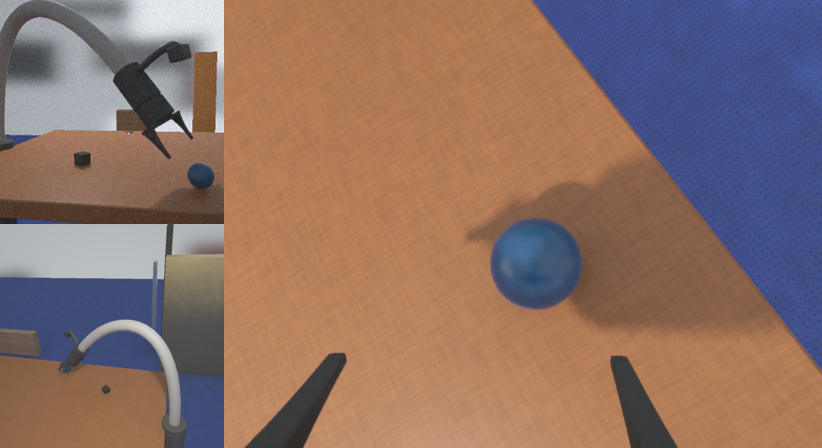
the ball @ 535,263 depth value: 168 mm
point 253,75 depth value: 272 mm
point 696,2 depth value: 1077 mm
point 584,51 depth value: 1099 mm
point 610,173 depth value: 215 mm
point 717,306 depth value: 192 mm
